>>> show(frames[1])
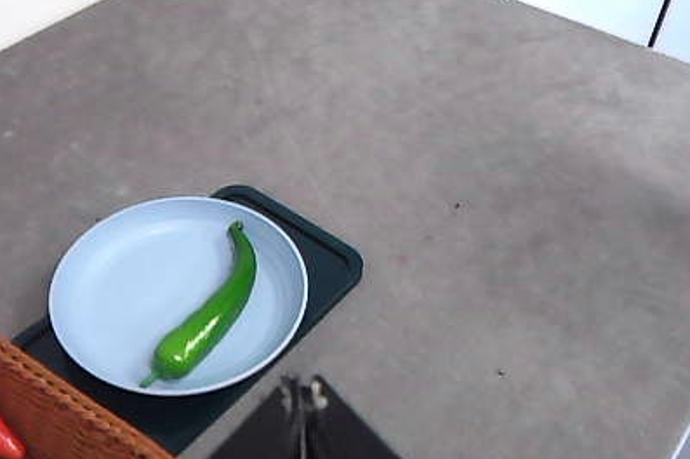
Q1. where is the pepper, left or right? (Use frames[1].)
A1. Left.

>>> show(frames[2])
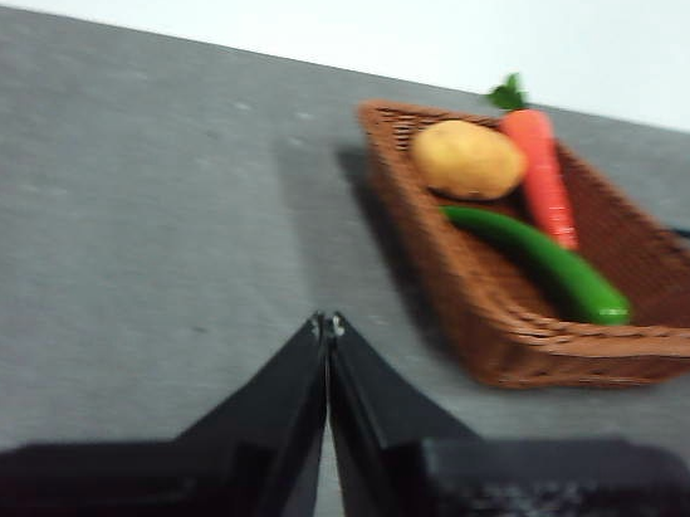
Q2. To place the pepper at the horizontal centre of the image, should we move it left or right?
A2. Left.

